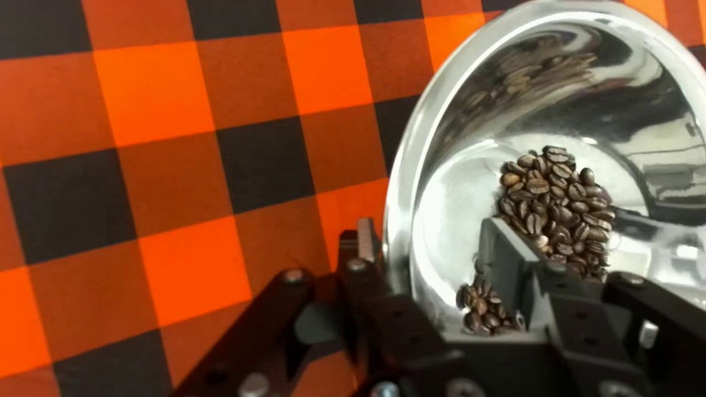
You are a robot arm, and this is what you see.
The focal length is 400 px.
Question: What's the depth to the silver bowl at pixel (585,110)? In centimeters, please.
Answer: approx. 21.1 cm

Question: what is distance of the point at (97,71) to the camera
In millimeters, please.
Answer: approx. 170 mm

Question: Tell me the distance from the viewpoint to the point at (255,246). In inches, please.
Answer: approx. 7.5 in

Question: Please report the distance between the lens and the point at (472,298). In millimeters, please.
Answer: approx. 218 mm

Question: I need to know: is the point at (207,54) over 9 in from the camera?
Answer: nope

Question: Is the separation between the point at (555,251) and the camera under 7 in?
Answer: nope

